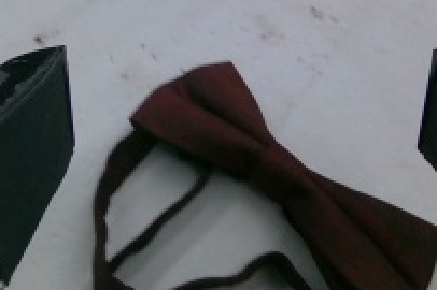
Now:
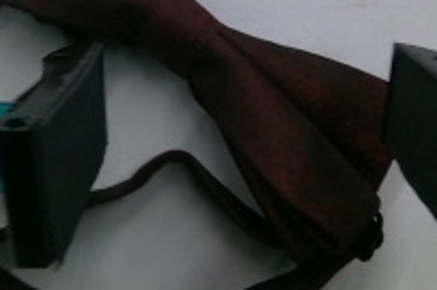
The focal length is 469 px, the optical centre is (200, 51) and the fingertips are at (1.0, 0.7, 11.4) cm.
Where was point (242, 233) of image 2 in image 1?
out of view
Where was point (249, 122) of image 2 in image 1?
[329, 234]
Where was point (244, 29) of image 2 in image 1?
[322, 173]
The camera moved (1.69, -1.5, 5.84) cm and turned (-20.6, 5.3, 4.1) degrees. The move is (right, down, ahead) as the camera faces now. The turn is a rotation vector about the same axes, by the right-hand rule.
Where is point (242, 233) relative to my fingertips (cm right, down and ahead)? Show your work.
Match in image 1: out of view, so can't triangulate
Estimated depth ~ 12.0 cm
Right of the camera = (x - centre x) * depth / focal length = (242 - 200) * 12.0 / 469 = 1.1 cm
Down from the camera = (y - centre y) * depth / focal length = (233 - 51) * 12.0 / 469 = 4.7 cm
From the fingertips = (right, down, depth) - fingertips = (1.1, 4.7, 12.0) - (1.0, 0.7, 11.4) = (0.1, 4.0, 0.6) cm
Between the fingers? no
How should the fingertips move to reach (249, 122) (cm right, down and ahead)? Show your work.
Match in image 1: (329, 234)
Lens distortion: small
With the camera's turn undone = (329, 234) rotated by (20.6, -5.3, -4.1) degrees = (282, 48)
Shift in y = 48 - 122 = -74 px
Pixels from centre = 48 - 51 = -3 px
Depth = (focal length * move down - pixels from centre * move ahead) / shift = (469 * (-1.5) - (-3) * 5.84) / (-74) = (-703.5 - (-17.52)) / (-74) = -685.98 / (-74) = 9.3 cm
Right of the camera = (x - centre x) * depth / focal length = (249 - 200) * 9.3 / 469 = 1.0 cm
Down from the camera = (y - centre y) * depth / focal length = (122 - 51) * 9.3 / 469 = 1.4 cm
From the fingertips = (right, down, depth) - fingertips = (1.0, 1.4, 9.3) - (1.0, 0.7, 11.4) = (0.0, 0.7, -2.1) cm
Between the fingers? yes
